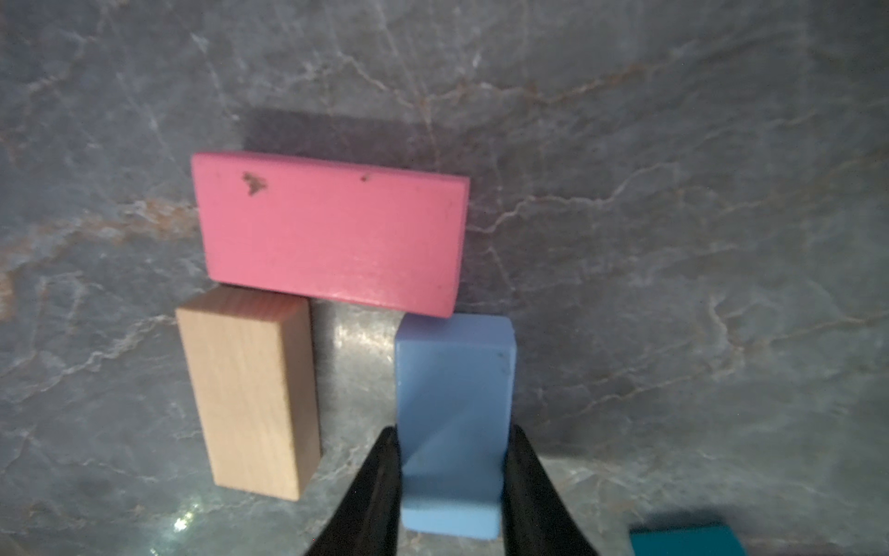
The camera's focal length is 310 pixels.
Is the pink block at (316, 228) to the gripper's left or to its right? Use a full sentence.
With respect to the fingers, the pink block at (316, 228) is located on the left.
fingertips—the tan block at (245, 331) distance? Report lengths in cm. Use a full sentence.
Distance from the claw tips to the tan block at (245, 331) is estimated at 6.5 cm.
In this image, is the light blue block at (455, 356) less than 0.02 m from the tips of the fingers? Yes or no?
No
